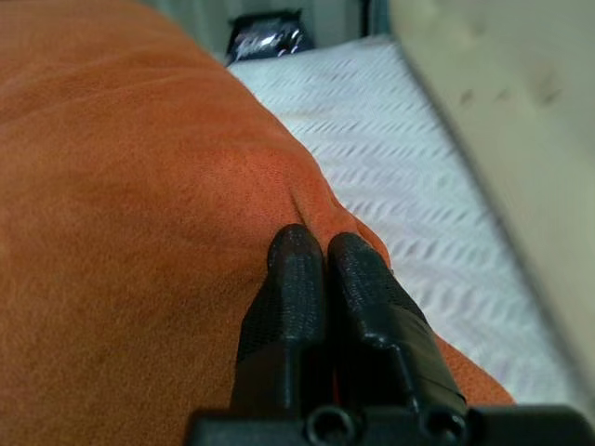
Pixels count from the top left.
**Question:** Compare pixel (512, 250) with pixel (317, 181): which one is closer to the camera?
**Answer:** pixel (317, 181)

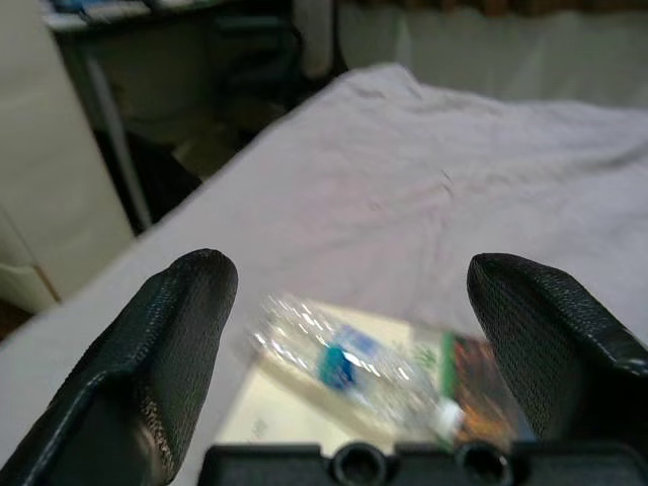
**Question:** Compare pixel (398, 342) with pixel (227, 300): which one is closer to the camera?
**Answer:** pixel (227, 300)

